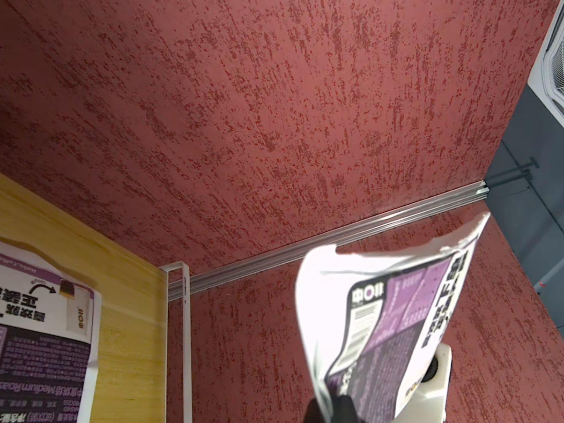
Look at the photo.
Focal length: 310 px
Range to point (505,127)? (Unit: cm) 61.1 cm.
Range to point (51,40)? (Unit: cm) 41.3 cm.
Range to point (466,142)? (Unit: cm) 63.1 cm.
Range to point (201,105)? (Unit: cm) 49.3 cm.
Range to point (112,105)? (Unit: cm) 48.2 cm.
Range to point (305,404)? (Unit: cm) 68.2 cm.
